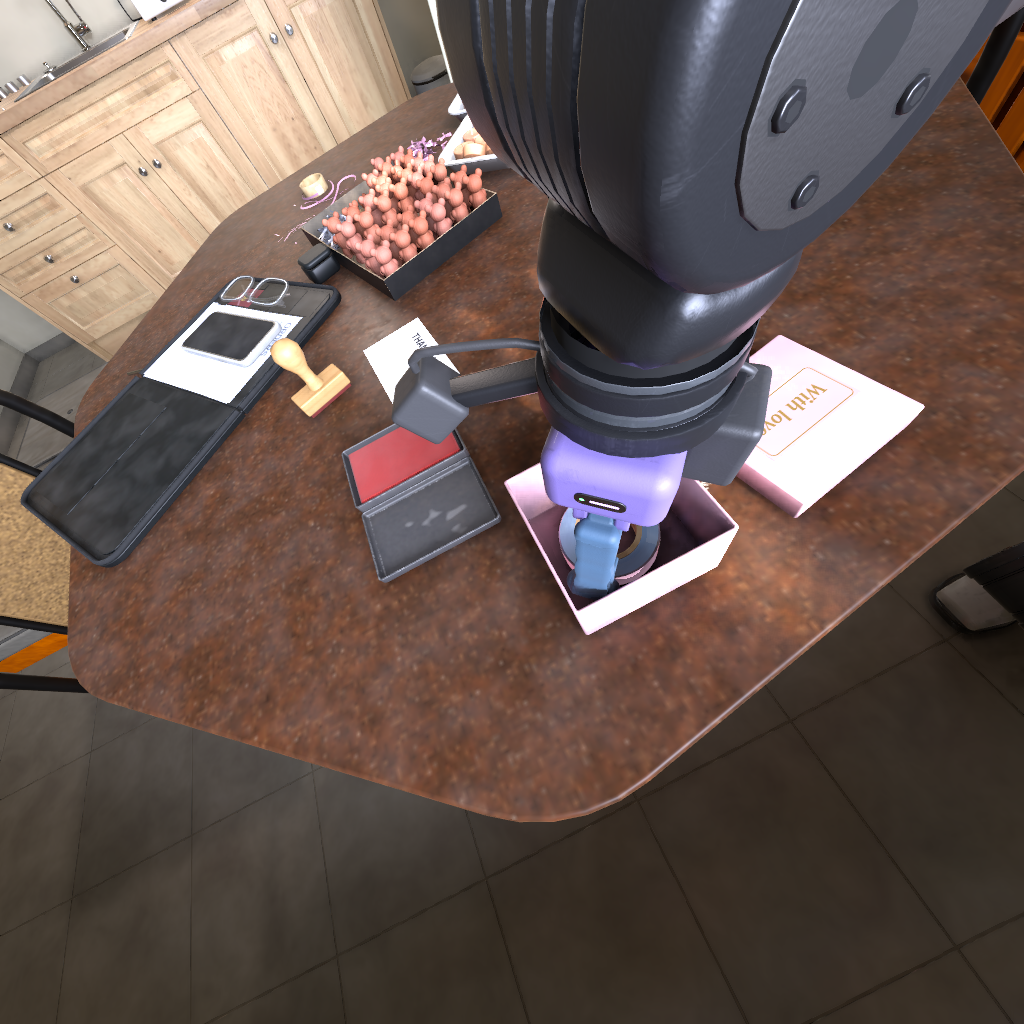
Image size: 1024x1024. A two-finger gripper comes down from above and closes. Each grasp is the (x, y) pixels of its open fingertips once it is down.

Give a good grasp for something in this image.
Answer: [[293, 390], [304, 347]]

